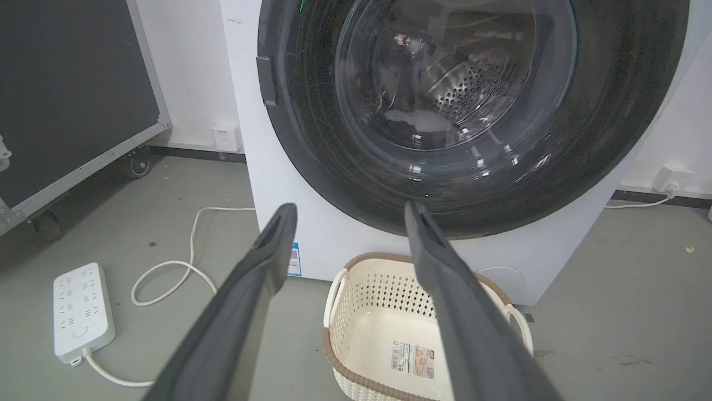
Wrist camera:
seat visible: N
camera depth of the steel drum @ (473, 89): 0.393 metres
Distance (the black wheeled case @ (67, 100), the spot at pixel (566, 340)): 1.358 metres
